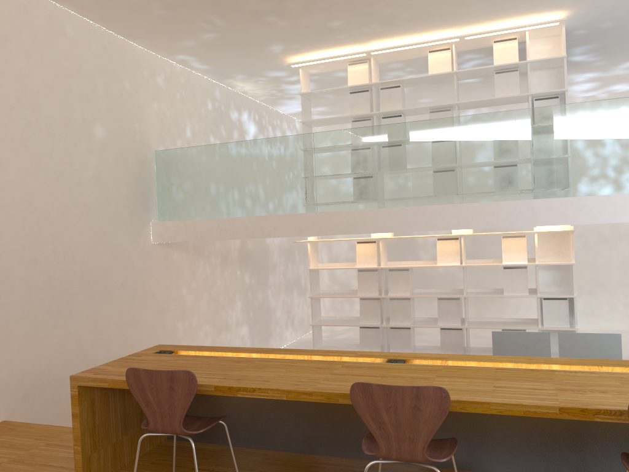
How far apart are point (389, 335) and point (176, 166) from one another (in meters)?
3.06

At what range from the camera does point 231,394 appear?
8.19 feet

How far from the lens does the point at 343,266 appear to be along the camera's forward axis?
6.49 m

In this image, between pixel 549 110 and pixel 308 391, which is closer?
pixel 308 391

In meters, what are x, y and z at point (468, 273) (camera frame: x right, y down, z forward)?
(2.78, 0.67, 9.84)

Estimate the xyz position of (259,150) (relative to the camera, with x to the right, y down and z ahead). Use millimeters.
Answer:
(-547, -853, 5422)

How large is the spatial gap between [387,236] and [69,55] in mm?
3650

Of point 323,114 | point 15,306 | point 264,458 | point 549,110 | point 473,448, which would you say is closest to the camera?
point 473,448

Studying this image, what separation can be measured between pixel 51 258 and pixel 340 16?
133 inches

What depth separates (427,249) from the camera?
33.0ft

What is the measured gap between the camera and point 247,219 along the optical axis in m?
5.37

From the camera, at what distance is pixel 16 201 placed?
13.8 feet

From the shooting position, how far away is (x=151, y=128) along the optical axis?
5.84 meters

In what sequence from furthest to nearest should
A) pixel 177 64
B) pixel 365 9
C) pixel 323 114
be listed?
pixel 323 114 > pixel 177 64 > pixel 365 9

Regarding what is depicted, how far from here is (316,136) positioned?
17.1 ft

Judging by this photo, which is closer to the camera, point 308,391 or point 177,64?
point 308,391

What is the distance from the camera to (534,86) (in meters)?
5.82

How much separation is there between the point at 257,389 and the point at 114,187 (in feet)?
11.4

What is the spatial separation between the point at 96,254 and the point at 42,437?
1.81 metres

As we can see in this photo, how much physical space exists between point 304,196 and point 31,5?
2789mm

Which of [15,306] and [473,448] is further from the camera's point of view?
[15,306]

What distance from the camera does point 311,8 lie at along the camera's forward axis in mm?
4965

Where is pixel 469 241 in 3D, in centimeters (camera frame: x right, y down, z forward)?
(279, 11, 981)
